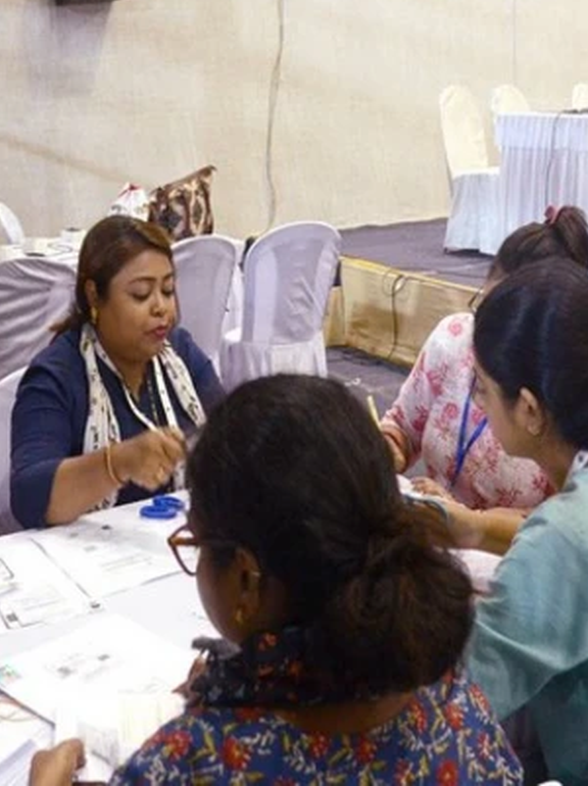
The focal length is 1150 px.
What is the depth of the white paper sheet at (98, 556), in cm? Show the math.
Opposite edges: (34, 537), (178, 570)
Real size ≈ 23.5 cm
Size in the image = sqrt((178 - 34)^2 + (570 - 537)^2) = 148 px
Distance from the camera = focal length * real size / size in the image = 1150 * 23.5 / 148 = 182.6 cm
